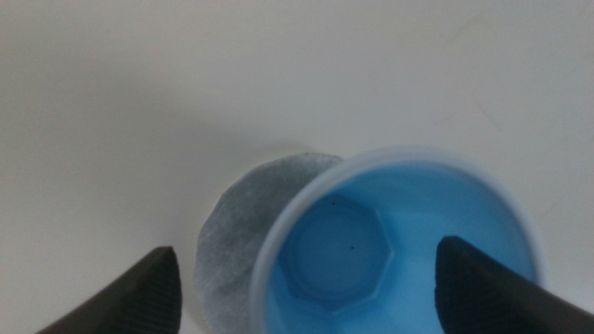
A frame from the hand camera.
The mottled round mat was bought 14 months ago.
Prompt: Distance of the mottled grey cup mat at column 236, row 231 from the lens?
Response: 6.9 inches

Prompt: What distance separates the spot at pixel column 260, row 208 from the camera?
Response: 7.0 inches

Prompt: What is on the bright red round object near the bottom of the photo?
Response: The round object near the bottom is blue, not red, and nothing is seen on it.

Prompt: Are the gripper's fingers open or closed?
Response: Open, fingers apart

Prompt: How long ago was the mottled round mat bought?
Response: 14 months ago

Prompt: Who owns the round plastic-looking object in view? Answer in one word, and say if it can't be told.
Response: Unknown

